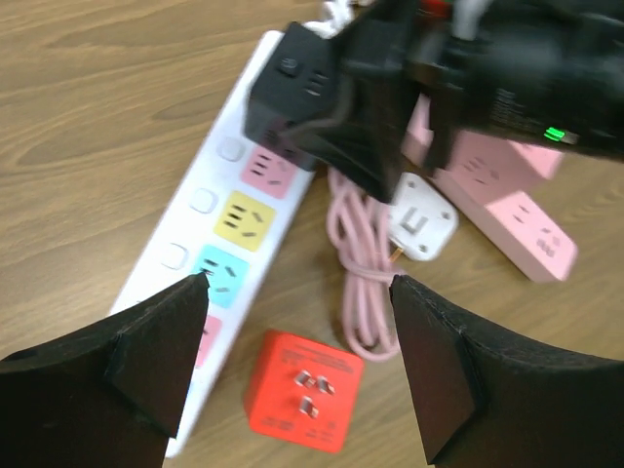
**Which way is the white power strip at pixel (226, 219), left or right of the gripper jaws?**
Left

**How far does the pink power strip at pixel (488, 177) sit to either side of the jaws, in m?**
0.136m right

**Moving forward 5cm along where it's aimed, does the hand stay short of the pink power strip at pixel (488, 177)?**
Yes

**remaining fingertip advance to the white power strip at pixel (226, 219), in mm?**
92mm

